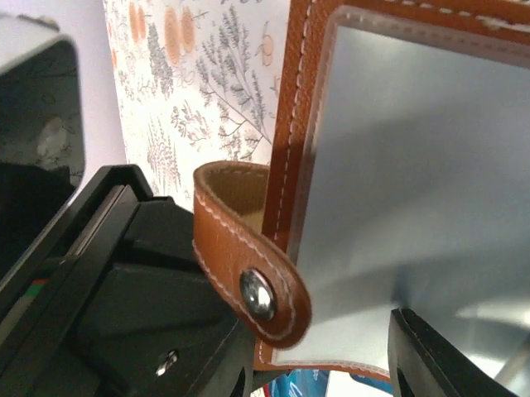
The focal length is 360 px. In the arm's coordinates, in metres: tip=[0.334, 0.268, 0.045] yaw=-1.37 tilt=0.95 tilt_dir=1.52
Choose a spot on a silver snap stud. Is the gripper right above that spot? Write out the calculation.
Silver snap stud: pixel (257, 294)
Where the gripper would land: (336, 323)
Gap right in the image ≈ 0.012 m (as if seen from straight overhead; perspective puts the point's pixel left of the landing spot)
Gap up in the image ≈ 0.023 m
Image right, in the arm's axes = (cos(yaw), sin(yaw)) = (cos(-1.37), sin(-1.37)) = (0.199, -0.980)
Image up, in the arm's axes = (-sin(yaw), cos(yaw)) = (0.980, 0.199)
Move = gap right · image right + gap up · image up = 0.012 · (0.199, -0.980) + 0.023 · (0.980, 0.199) = (0.025, -0.007) m
New position = tip + move = (0.334, 0.268) + (0.025, -0.007) = (0.359, 0.261) m
Length of the move = √(0.025² + (-0.007)²) = 0.026 m
Lined up (within 0.02 m)? 0.026 ≥ 0.02, so no
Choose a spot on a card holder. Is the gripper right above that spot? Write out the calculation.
Card holder: pixel (508, 174)
Where the gripper would land: (336, 323)
Gap right in the image ≈ 0.033 m
Gap up in the image ≈ 0.044 m
Image right, in the arm's axes = (cos(yaw), sin(yaw)) = (cos(-1.37), sin(-1.37)) = (0.199, -0.980)
Image up, in the arm's axes = (-sin(yaw), cos(yaw)) = (0.980, 0.199)
Move = gap right · image right + gap up · image up = 0.033 · (0.199, -0.980) + 0.044 · (0.980, 0.199) = (0.050, -0.024) m
New position = tip + move = (0.334, 0.268) + (0.050, -0.024) = (0.384, 0.244) m
Length of the move = √(0.050² + (-0.024)²) = 0.055 m
Lined up (within 0.02 m)? 0.055 ≥ 0.02, so no
